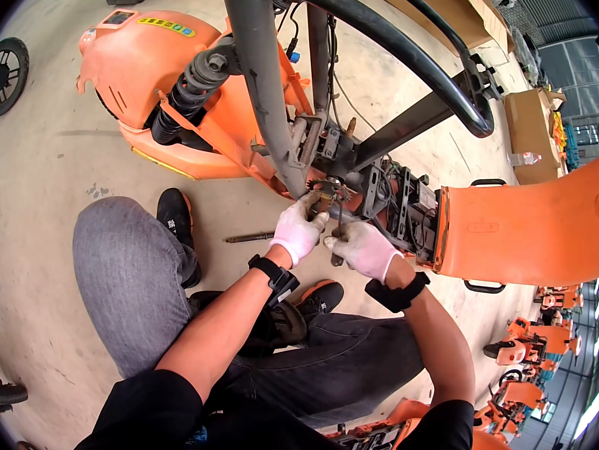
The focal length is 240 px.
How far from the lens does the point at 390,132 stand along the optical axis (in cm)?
34.3

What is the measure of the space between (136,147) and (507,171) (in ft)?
6.39

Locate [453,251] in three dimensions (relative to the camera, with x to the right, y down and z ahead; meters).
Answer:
(0.414, 0.071, 0.531)

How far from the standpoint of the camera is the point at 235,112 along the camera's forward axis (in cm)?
29.2

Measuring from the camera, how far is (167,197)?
50.6cm

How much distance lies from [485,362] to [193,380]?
88.43 inches

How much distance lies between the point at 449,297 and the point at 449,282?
0.262 ft

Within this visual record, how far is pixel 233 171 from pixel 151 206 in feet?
1.04

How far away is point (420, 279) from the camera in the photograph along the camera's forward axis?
11.18 inches

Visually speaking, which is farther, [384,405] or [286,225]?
[384,405]

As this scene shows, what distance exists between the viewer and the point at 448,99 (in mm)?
127

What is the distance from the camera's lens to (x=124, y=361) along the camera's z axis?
17.9cm

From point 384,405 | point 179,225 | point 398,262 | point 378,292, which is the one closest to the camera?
point 398,262

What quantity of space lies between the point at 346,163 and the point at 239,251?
367 millimetres

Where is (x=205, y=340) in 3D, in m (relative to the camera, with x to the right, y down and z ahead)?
(-0.116, 0.141, 0.247)

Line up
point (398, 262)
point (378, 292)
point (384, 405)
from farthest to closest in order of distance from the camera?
point (384, 405), point (378, 292), point (398, 262)

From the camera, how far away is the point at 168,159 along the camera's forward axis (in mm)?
339

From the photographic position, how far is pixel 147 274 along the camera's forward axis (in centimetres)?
17.7

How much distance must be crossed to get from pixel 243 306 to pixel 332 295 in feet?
1.38

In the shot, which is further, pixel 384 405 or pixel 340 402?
pixel 384 405

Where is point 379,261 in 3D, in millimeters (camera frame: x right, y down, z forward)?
(104, 48, 293)

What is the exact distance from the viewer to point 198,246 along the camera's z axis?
0.58 metres

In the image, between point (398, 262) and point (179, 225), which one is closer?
point (398, 262)
